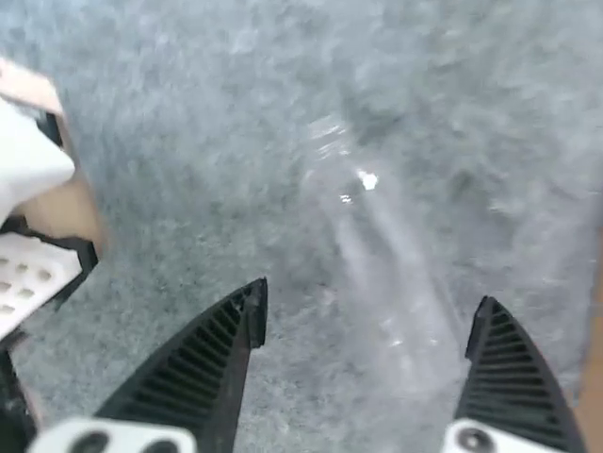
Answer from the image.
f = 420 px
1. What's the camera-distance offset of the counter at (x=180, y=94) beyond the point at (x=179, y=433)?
~10.4 centimeters.
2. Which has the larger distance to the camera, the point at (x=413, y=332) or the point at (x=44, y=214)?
The point at (x=413, y=332).
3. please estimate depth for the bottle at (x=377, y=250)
~19.7 centimeters.
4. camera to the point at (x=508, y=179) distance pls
~19.8 centimeters.
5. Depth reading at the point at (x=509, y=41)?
~19.0 centimeters.
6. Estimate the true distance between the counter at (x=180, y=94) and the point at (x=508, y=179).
~15.1 centimeters.
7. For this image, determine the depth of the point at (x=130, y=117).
~17.7 centimeters.
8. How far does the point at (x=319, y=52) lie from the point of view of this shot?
~18.1 centimeters.
